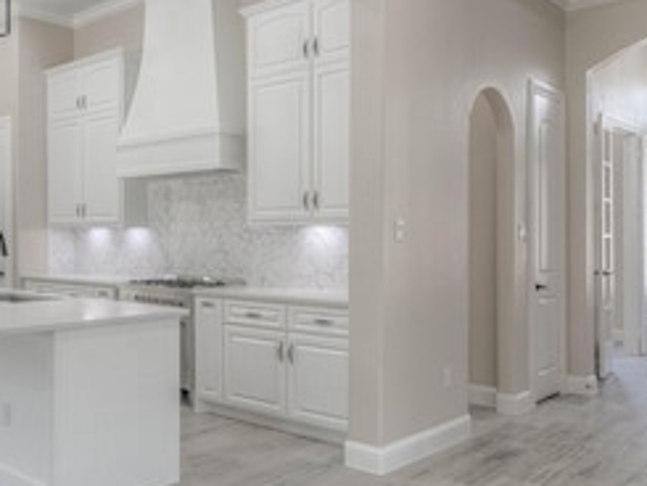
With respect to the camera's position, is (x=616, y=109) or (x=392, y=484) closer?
(x=392, y=484)

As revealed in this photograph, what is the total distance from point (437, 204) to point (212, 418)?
200 cm

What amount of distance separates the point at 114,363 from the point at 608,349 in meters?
5.53

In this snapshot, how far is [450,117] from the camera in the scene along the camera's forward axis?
4.68 metres

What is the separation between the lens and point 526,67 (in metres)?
5.70

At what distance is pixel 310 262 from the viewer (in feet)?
17.8

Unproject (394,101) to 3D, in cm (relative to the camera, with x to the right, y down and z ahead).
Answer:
(33, -75, 412)

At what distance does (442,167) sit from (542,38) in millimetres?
1969

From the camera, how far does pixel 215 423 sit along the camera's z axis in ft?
15.5

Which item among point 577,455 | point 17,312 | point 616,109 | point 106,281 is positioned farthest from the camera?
point 616,109

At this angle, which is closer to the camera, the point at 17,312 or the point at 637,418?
the point at 17,312

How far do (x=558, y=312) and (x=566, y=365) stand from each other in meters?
0.45

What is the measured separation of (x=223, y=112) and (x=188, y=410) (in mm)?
2131

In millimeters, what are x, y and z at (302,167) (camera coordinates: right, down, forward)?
(-184, -492, 4912)

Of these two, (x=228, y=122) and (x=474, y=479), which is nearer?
(x=474, y=479)

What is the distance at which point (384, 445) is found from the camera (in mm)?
4006

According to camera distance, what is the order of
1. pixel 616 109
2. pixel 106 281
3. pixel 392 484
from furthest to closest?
pixel 616 109 → pixel 106 281 → pixel 392 484

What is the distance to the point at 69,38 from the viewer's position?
22.2 feet

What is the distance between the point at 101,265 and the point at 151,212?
0.88 m

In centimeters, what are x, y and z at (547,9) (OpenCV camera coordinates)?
(156, -173, 606)

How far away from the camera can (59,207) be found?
6392 mm

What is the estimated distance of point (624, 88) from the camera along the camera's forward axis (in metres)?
8.61

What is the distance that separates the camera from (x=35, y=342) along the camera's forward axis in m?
3.00
